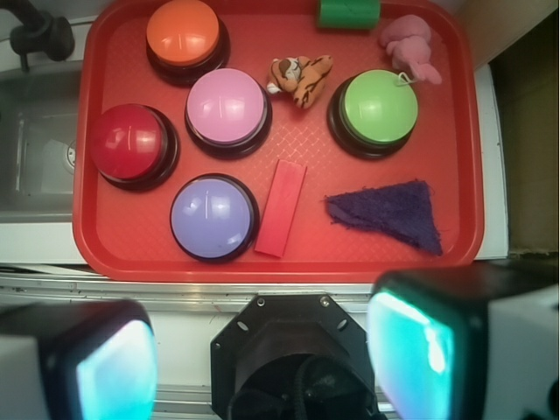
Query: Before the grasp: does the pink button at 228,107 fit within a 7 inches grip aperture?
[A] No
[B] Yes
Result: [B] Yes
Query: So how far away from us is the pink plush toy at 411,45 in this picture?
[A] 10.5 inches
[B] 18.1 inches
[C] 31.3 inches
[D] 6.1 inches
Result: [A] 10.5 inches
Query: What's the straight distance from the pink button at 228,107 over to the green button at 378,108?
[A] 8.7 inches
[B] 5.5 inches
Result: [B] 5.5 inches
